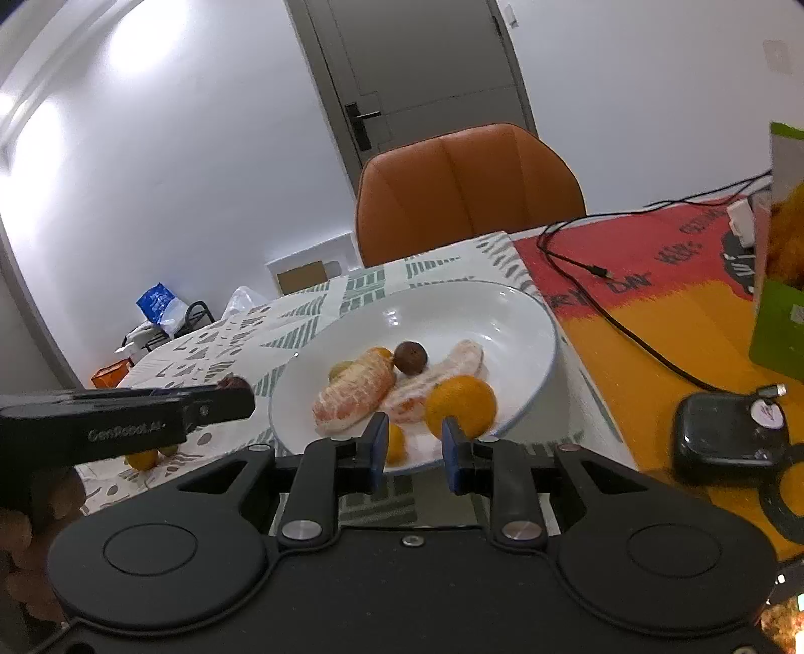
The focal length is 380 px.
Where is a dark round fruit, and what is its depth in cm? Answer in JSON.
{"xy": [408, 355], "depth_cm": 28.3}
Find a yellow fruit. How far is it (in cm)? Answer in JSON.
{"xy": [467, 398], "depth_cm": 19.8}
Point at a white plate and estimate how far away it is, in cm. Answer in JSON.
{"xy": [515, 332], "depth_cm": 26.5}
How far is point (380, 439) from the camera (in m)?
0.112
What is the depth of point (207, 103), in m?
1.369
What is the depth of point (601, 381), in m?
0.235
